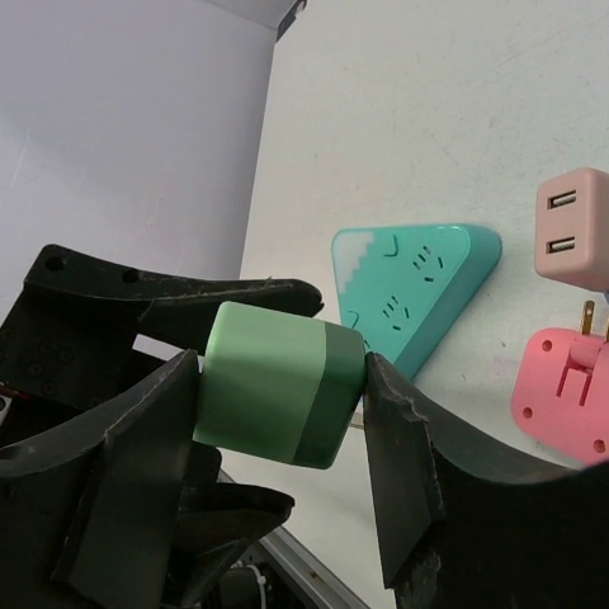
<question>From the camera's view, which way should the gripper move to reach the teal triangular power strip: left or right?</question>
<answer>right</answer>
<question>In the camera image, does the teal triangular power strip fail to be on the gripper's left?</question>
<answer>yes</answer>
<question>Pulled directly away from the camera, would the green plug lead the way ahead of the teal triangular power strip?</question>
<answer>no</answer>
